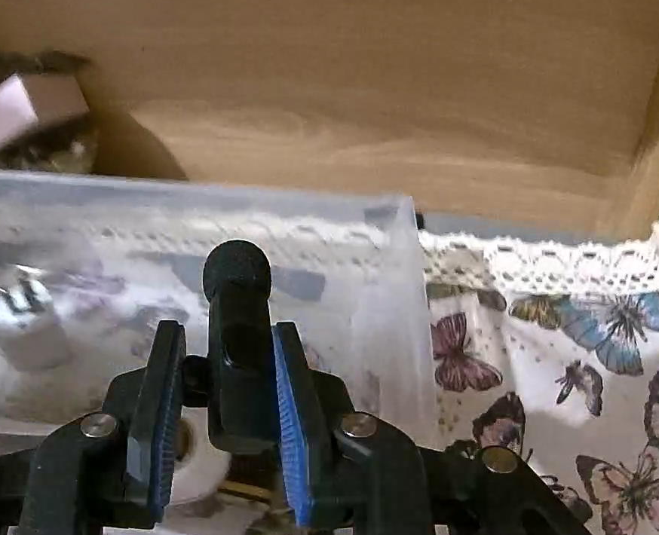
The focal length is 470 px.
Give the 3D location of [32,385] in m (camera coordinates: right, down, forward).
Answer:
(-0.147, 0.064, 0.196)

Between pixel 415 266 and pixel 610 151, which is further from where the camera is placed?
pixel 610 151

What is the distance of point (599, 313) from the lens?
262 millimetres

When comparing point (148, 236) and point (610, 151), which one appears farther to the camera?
point (610, 151)

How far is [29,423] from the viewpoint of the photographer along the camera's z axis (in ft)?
0.593

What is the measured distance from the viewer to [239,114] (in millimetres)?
315

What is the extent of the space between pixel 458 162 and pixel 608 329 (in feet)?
0.529

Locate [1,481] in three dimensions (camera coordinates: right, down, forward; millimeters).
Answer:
(-52, 38, 58)

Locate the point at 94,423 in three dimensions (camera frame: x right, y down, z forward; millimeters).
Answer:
(-40, 29, 72)

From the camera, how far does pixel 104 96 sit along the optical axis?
1.000ft

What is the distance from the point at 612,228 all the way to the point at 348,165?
0.232 metres

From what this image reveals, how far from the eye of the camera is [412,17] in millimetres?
264

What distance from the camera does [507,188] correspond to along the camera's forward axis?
0.341 meters

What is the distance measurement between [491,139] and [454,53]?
0.070 meters

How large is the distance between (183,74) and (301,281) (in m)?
0.167

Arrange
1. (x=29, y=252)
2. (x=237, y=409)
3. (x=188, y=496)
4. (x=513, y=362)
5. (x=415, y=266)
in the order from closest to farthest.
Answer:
(x=237, y=409), (x=188, y=496), (x=415, y=266), (x=513, y=362), (x=29, y=252)

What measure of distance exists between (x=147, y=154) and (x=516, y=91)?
0.927ft

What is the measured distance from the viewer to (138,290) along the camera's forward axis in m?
0.255

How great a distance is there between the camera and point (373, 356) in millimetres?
238

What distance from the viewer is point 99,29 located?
0.269 m

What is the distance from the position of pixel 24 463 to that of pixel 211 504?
12.7 cm

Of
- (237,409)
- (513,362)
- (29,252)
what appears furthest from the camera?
(29,252)
